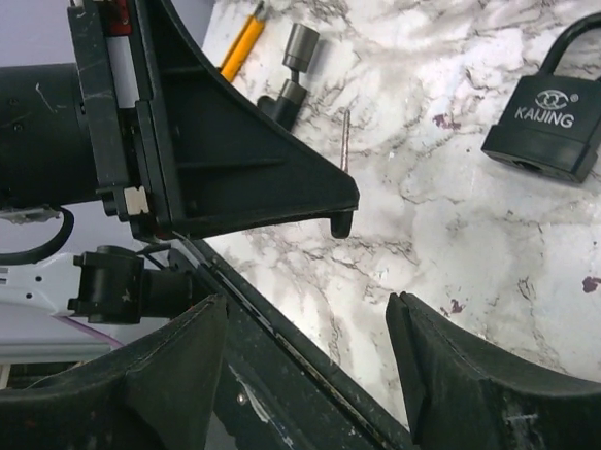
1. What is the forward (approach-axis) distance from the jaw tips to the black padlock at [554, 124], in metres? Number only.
0.104
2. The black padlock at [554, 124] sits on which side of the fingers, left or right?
right
